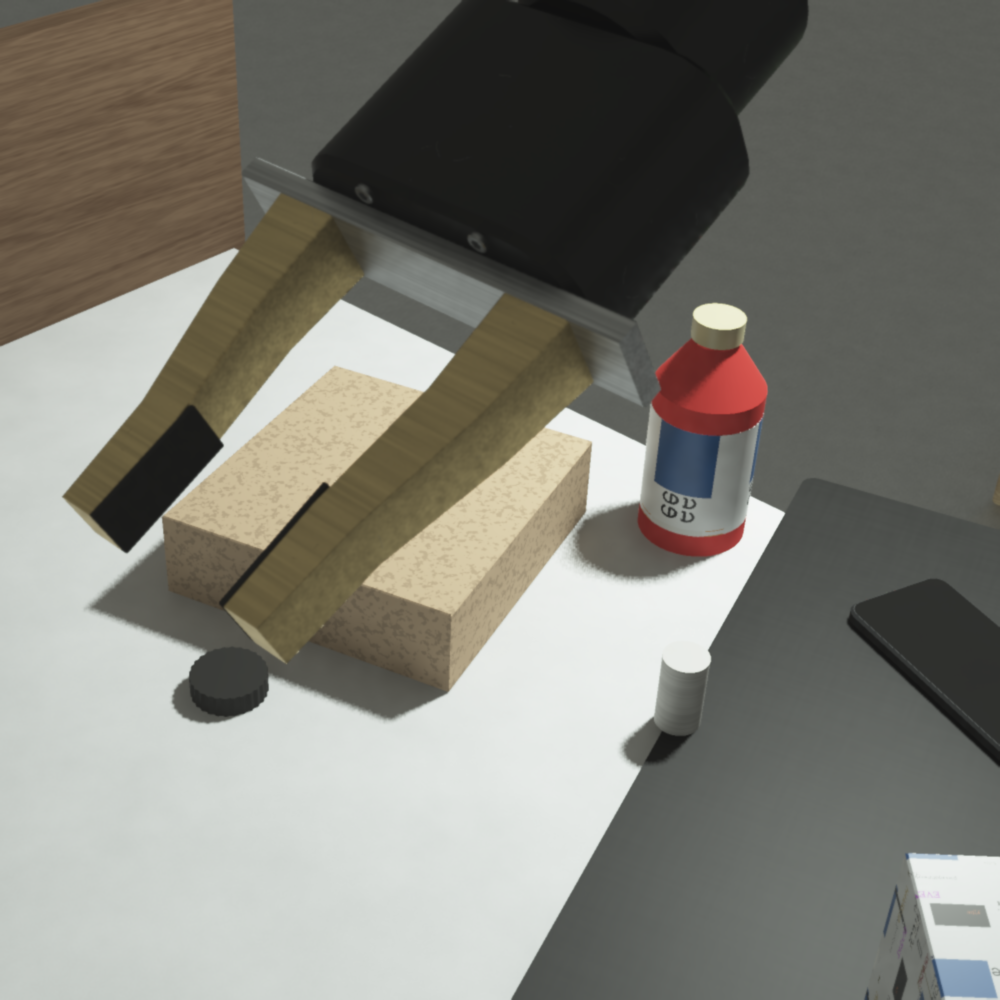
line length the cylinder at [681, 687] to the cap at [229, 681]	0.23 m
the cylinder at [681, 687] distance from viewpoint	0.81 m
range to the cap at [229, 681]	0.84 m
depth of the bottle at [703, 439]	0.91 m
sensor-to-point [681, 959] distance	0.72 m
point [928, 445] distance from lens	2.80 m
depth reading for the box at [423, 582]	0.85 m
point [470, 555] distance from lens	0.87 m
